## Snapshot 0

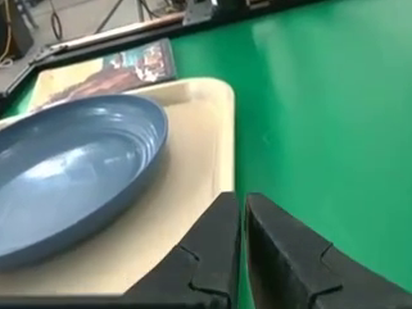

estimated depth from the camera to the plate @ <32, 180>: 507 millimeters
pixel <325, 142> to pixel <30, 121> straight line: 393 millimeters
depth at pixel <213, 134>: 493 millimeters
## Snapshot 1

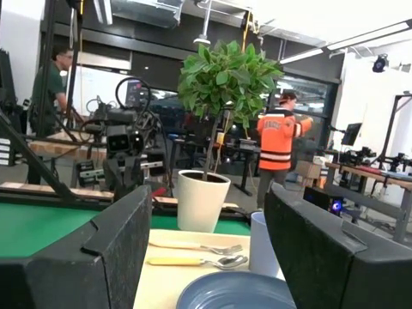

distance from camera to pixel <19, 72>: 3643 millimeters
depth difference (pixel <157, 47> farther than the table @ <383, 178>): 1605 millimeters
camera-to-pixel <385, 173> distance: 3173 millimeters
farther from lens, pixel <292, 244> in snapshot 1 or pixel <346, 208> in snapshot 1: Pixel <346, 208> in snapshot 1
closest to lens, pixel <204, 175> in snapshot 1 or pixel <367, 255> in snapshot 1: Pixel <367, 255> in snapshot 1
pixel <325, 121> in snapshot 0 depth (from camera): 473 millimeters
